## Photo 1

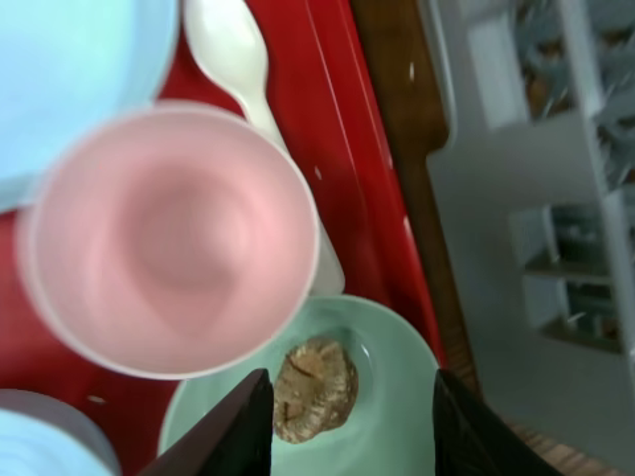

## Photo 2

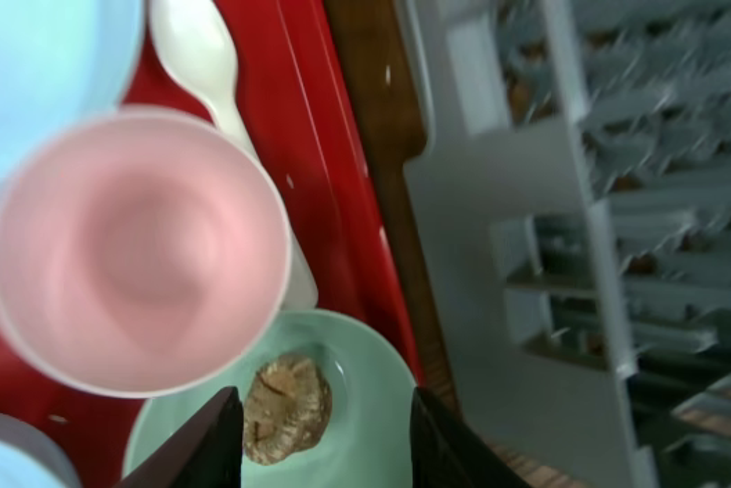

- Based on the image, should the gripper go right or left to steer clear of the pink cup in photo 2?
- right
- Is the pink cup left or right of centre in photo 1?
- left
